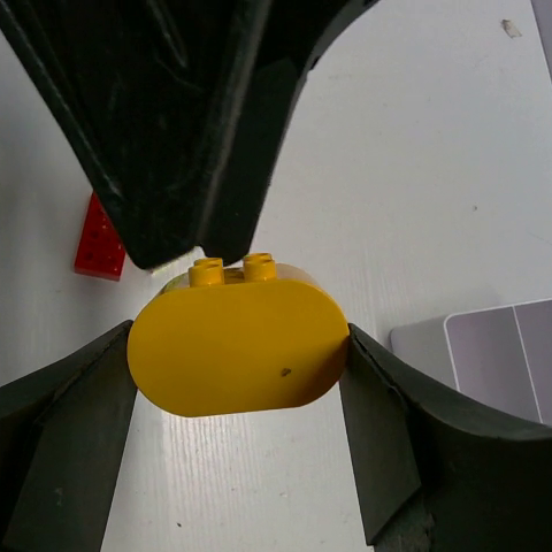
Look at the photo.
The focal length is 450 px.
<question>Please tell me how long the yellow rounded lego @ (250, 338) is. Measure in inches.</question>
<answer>Best guess, 2.4 inches.</answer>
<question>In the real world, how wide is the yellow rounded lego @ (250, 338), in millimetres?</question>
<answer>I'd put it at 43 millimetres.</answer>
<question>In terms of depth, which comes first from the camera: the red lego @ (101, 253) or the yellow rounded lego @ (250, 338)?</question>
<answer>The yellow rounded lego is closer.</answer>
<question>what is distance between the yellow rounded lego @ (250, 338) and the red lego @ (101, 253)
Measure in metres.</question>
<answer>Roughly 0.215 metres.</answer>
